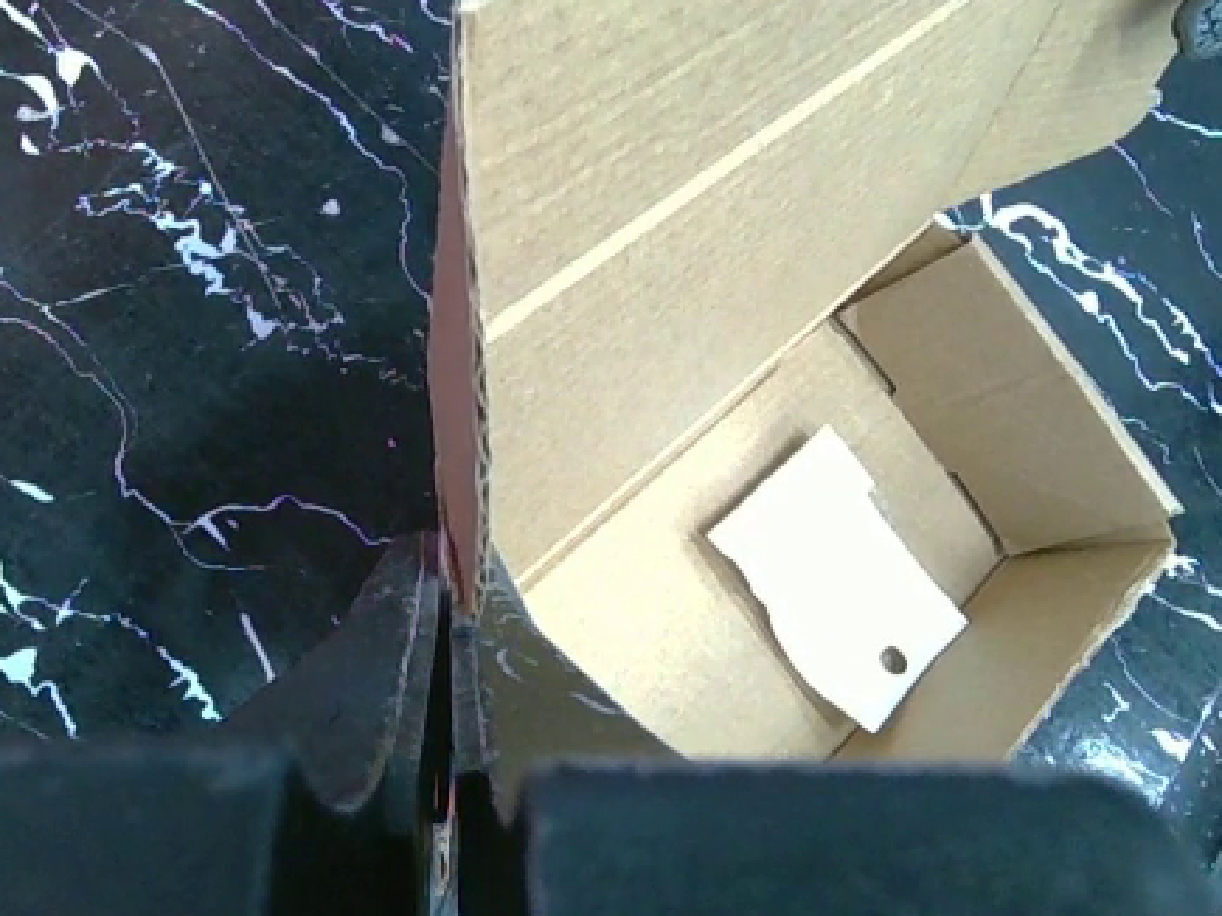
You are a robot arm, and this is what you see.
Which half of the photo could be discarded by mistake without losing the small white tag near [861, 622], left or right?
Left.
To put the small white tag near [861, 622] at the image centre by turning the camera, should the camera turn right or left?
Right.
